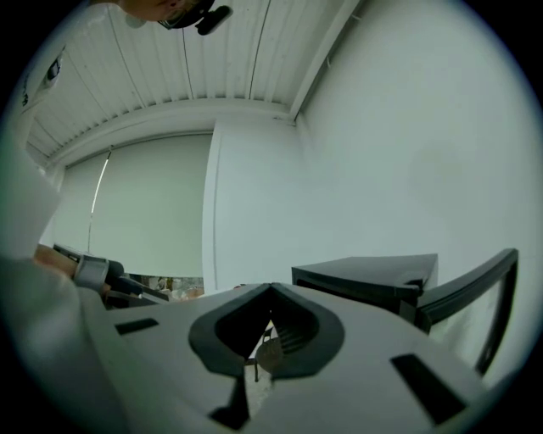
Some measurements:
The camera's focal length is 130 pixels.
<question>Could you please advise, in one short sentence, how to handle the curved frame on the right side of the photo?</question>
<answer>Grip the curved frame firmly around its solid bar and move it slowly so it doesn't scrape the wall.</answer>
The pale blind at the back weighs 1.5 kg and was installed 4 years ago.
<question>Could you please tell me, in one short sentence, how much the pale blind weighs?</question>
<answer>The pale blind weighs 1.5 kg.</answer>
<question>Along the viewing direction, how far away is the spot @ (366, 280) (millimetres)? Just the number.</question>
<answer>192</answer>
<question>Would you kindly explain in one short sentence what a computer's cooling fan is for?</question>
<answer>A cooling fan moves hot air away from the computer's parts so they don't overheat.</answer>
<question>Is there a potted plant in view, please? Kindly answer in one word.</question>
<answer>No</answer>
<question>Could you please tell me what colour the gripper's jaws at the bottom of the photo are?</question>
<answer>Black</answer>
